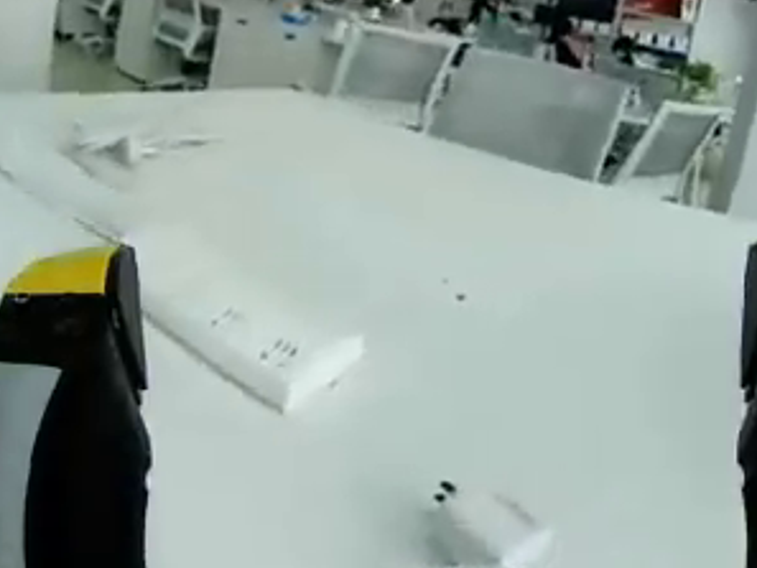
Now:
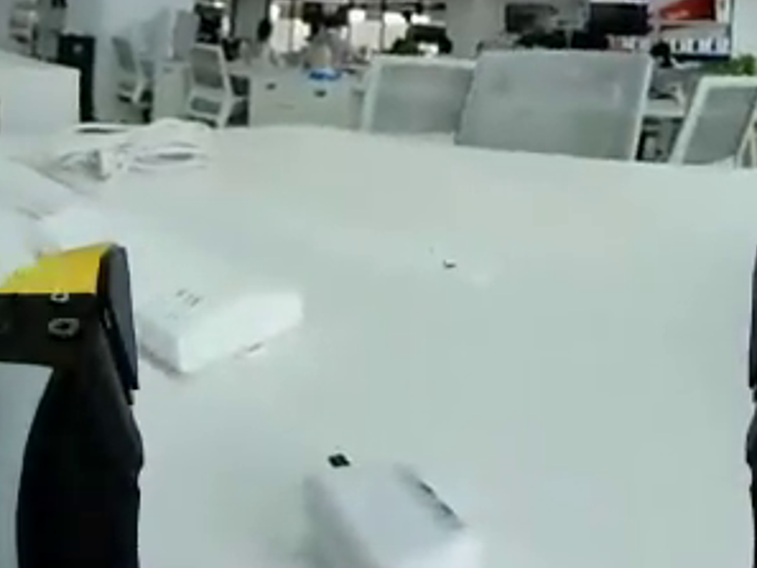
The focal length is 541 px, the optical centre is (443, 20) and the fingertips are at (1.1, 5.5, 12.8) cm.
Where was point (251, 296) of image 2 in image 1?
[334, 346]
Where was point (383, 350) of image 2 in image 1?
[430, 382]
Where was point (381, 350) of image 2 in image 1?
[428, 382]
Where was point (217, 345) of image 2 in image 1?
[310, 385]
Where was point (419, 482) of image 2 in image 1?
[509, 502]
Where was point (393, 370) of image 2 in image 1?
[441, 401]
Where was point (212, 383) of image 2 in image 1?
[311, 415]
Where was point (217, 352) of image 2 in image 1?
[308, 389]
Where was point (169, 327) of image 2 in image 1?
[276, 377]
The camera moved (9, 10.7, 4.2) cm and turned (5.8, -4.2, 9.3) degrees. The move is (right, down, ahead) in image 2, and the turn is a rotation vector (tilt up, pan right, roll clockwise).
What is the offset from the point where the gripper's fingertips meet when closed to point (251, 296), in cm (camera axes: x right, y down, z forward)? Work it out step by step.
Same point in image 1: (334, 346)
Lens distortion: too large to triangulate
Depth by eye ≈ 24.5 cm
Right of the camera ≈ -10.1 cm
Down from the camera ≈ 14.6 cm
From the fingertips = (right, down, depth) - fingertips = (-10.1, 14.6, 24.5) - (1.1, 5.5, 12.8) = (-11.2, 9.1, 11.7) cm
Between the fingers? no
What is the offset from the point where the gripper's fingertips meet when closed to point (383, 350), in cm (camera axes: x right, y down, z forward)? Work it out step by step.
Same point in image 1: (430, 382)
Lens distortion: too large to triangulate
Depth by eye ≈ 25.5 cm
Right of the camera ≈ -3.3 cm
Down from the camera ≈ 18.1 cm
From the fingertips = (right, down, depth) - fingertips = (-3.3, 18.1, 25.5) - (1.1, 5.5, 12.8) = (-4.4, 12.6, 12.7) cm
Between the fingers? no
